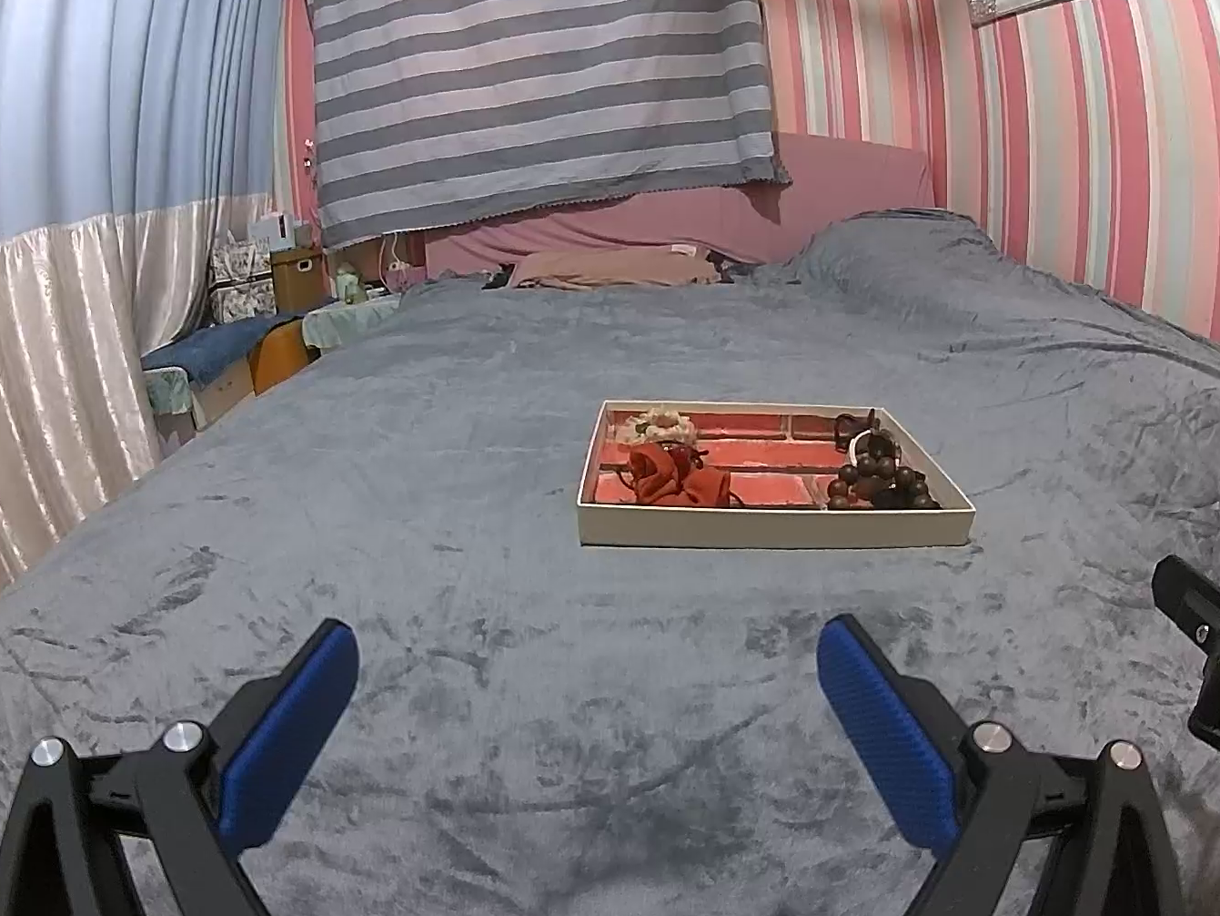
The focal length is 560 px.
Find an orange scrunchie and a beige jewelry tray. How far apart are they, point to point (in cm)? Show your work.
Orange scrunchie: at (666, 479), depth ≈ 44.6 cm
Beige jewelry tray: at (767, 459), depth ≈ 55.4 cm
Difference across the image ≈ 12.2 cm
Depth difference = 55.4 − 44.6 = 10.8 cm
Straight-line distance = √(difference across the image² + depth difference²) = √(12.2² + 10.8²) = 16.3 cm
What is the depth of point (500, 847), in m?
0.21
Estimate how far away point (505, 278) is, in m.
1.80
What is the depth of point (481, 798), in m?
0.23
